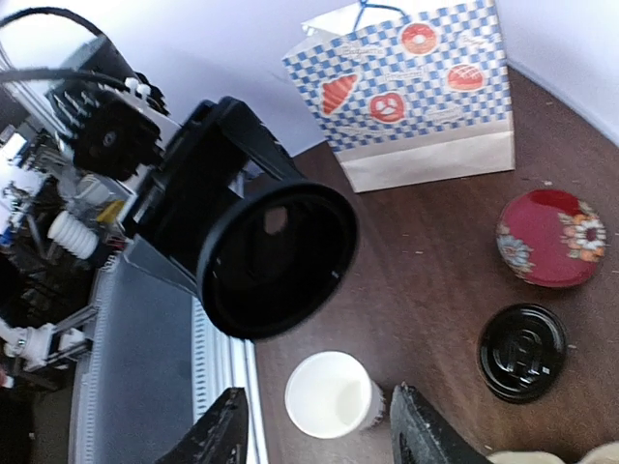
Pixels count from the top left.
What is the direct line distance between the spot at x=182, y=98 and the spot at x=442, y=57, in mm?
541 millimetres
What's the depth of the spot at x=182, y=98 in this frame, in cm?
64.3 centimetres
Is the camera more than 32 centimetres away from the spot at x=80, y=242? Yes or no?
yes
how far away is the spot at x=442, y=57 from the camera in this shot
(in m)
0.354 metres
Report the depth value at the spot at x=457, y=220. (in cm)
45.7 centimetres
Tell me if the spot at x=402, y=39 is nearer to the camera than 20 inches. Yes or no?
yes
